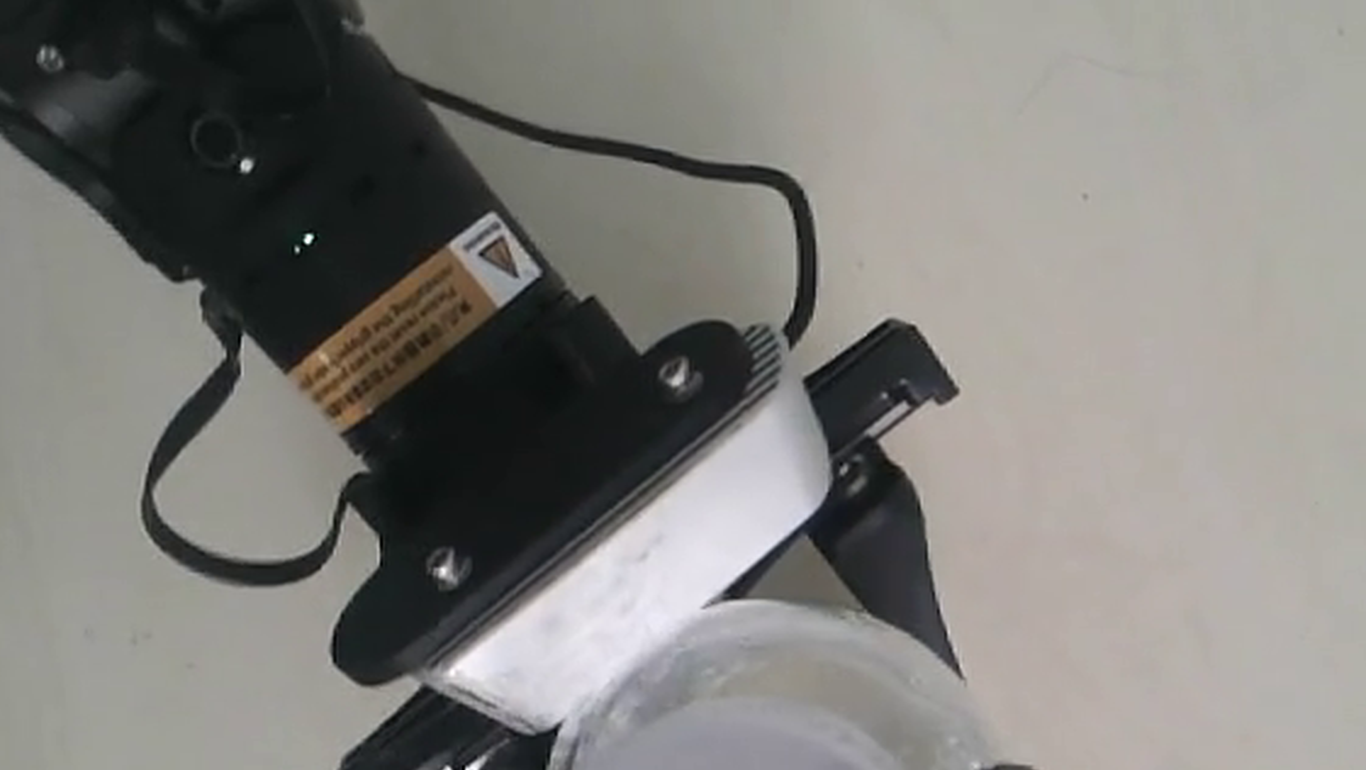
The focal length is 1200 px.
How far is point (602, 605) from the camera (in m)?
0.19
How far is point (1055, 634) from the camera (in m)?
0.33
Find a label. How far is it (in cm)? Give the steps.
Position in the image: (454, 291)
Opposite edges: (318, 402), (518, 240)
Size in pixels = √((518 - 318)² + (402 - 240)²) = 257 px
Actual size ≈ 5.2 cm
Distance from the camera = focal length × actual size / size in pixels = 1200 × 5.2 / 257 = 24.3 cm
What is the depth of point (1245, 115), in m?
0.35
